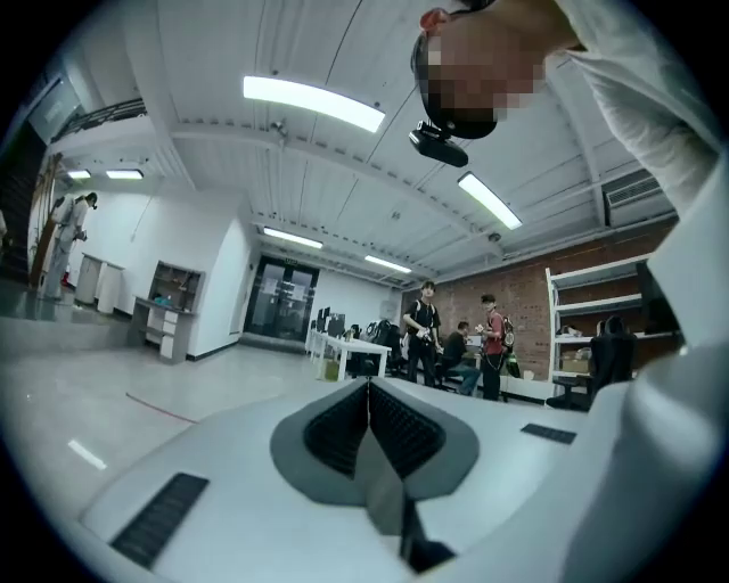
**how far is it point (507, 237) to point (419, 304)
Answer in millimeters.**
Close to 2290 millimeters.

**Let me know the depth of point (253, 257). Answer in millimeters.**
Estimated at 3978 millimeters.

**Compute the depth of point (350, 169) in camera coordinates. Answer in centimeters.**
175.9 centimeters, roughly.

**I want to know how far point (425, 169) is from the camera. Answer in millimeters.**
About 1807 millimeters from the camera.

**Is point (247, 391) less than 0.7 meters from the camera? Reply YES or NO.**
NO.

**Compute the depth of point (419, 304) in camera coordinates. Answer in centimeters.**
It's 243.9 centimeters away.

